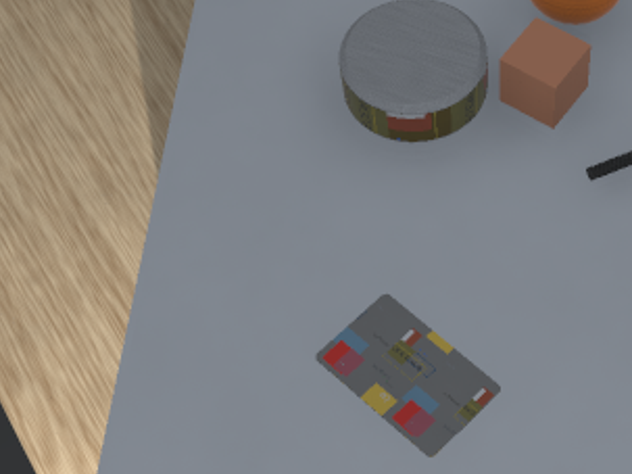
(1) The can at [414, 69] from the cube at [543, 72], distance?
Solution: Just about 7.3 centimeters.
(2) Is it more than 50 centimeters from the camera to the card at [407, 374]?
Solution: Yes.
(3) So how far away from us is the cube at [543, 72] in this picture?
Solution: Around 82.0 centimeters.
